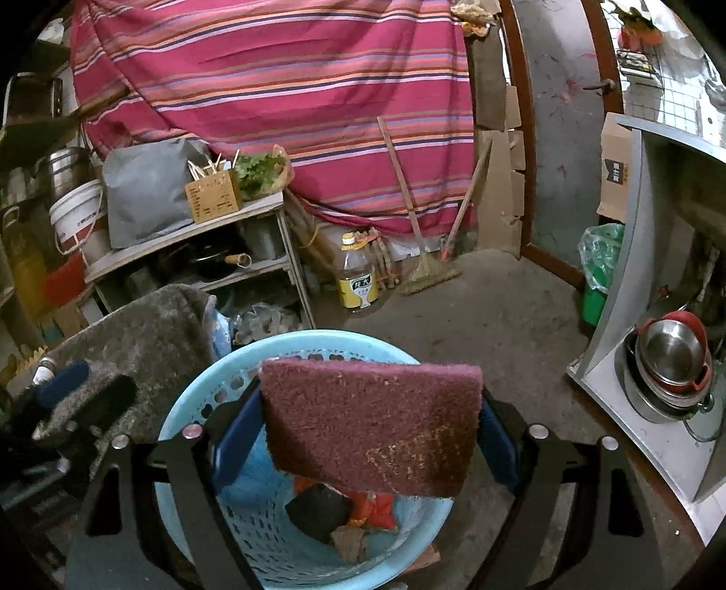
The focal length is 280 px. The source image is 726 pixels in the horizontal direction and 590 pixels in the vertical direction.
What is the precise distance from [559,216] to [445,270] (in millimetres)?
653

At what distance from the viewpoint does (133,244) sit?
0.761 m

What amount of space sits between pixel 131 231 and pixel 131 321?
2.048 feet

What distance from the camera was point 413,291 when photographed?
48.64 inches

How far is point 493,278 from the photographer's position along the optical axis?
1256 millimetres

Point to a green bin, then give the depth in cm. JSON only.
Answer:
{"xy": [599, 272], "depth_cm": 57.9}

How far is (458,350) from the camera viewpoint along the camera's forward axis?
92.5cm

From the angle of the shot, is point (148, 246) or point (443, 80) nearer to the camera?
point (148, 246)

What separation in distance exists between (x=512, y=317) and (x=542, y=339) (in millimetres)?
163

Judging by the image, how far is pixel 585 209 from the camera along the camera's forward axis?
90.6 cm

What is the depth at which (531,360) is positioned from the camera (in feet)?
2.696

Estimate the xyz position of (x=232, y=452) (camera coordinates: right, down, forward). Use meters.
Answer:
(-0.041, 0.048, 0.070)

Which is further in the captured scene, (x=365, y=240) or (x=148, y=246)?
(x=365, y=240)

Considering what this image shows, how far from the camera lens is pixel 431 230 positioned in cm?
137.1

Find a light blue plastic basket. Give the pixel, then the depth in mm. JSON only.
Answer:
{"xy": [191, 409], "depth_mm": 215}

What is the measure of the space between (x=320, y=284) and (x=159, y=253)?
70.6cm

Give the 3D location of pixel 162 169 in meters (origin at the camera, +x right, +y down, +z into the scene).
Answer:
(-0.629, -0.400, 0.633)

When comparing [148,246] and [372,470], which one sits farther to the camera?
[148,246]

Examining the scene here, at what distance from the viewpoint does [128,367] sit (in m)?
0.272
